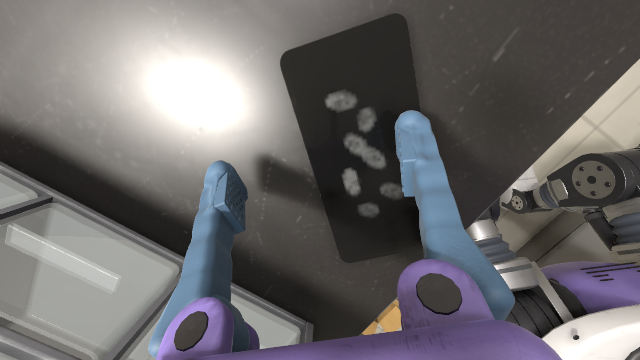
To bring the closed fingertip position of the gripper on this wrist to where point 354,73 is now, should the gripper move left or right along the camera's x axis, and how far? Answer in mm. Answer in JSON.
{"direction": "right", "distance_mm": 24}

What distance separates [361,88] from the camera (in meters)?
0.14

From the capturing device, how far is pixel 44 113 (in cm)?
15.8

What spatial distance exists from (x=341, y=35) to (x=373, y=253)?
0.15 m

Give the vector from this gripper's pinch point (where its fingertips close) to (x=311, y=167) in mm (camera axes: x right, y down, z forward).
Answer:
(-3, 5, 25)

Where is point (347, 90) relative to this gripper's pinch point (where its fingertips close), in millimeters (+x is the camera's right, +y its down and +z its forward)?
(20, -42, 4)

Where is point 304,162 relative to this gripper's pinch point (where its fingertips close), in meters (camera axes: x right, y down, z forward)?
(-0.008, 0.001, 0.024)

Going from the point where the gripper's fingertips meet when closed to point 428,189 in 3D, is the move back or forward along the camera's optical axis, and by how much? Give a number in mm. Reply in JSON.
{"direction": "back", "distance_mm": 55}

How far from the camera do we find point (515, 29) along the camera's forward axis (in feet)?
0.42

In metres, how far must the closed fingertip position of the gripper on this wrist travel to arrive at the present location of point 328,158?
0.02

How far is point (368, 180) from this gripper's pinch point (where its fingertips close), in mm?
45

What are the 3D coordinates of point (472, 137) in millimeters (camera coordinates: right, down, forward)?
(100, -28, 147)

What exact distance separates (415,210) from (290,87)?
120 millimetres

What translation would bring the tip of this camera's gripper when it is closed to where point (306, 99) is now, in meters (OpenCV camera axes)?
(-0.005, -0.037, 0.007)

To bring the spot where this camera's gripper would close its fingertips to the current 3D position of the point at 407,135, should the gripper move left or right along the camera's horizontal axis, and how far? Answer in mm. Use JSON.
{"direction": "right", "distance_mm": 45}

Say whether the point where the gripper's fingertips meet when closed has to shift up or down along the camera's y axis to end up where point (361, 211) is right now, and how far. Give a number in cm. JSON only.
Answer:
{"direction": "down", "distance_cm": 3.7}

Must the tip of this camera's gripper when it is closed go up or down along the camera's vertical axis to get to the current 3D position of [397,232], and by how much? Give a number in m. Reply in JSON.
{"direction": "down", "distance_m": 0.053}

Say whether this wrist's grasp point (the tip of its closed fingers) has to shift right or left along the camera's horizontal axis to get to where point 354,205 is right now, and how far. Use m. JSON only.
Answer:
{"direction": "right", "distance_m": 0.029}

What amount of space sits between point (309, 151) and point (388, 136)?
53 millimetres

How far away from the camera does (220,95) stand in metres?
0.15
